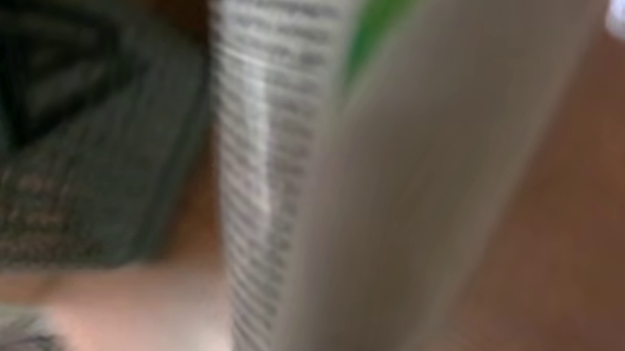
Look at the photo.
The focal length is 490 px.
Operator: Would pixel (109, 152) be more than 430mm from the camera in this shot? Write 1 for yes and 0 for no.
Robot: 1
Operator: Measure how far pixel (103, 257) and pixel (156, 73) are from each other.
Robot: About 260mm.
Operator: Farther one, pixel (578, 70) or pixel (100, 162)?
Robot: Pixel (100, 162).
